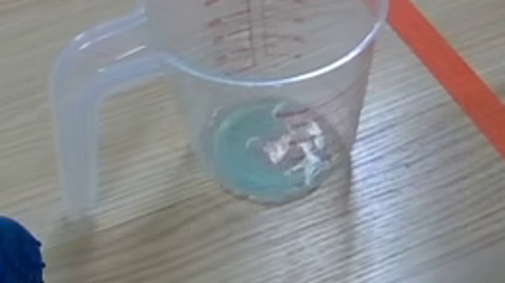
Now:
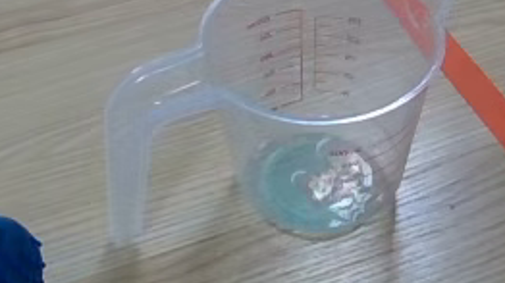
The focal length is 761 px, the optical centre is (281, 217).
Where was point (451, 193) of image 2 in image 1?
[407, 152]
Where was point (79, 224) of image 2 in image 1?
[32, 199]
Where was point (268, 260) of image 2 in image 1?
[224, 227]
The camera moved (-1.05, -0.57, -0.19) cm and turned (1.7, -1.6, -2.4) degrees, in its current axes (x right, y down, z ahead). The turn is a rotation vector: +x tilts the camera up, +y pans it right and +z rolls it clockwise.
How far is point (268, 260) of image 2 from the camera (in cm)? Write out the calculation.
Same point in image 1: (224, 227)
Lens distortion: small
Corrected for the turn = (224, 227) rotated by (-1.7, 1.6, 2.4) degrees = (244, 248)
Shift in x = 244 - 268 = -24 px
Pixels from centre = 244 - 281 = -37 px
Depth = (focal length × move right - pixels from centre × move ahead) / shift = (761 × (-1.05) - (-37) × (-0.19)) / (-24) = (-799.05 - 7.03) / (-24) = -806.08 / (-24) = 33.6 cm
